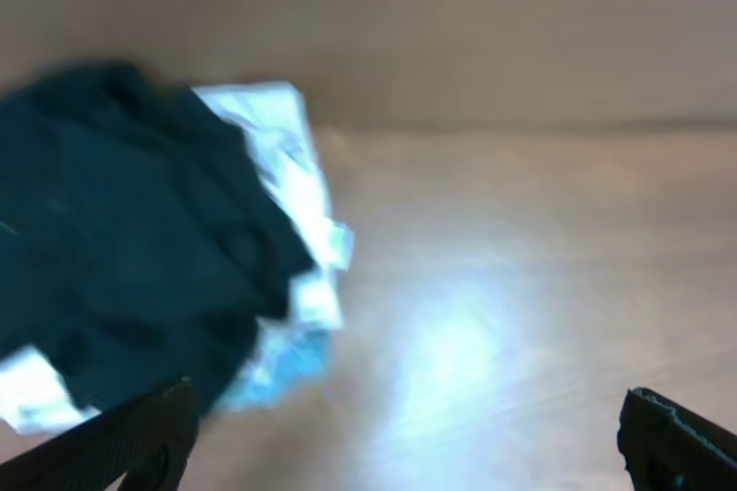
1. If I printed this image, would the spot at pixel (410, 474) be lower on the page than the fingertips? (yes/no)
Yes.
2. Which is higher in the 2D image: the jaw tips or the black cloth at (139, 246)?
The black cloth at (139, 246).
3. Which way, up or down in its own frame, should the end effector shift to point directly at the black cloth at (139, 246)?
Down.
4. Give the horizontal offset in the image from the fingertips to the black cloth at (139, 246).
Left: 0.172 meters.
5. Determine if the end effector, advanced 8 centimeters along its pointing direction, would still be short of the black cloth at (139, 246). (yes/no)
Yes.
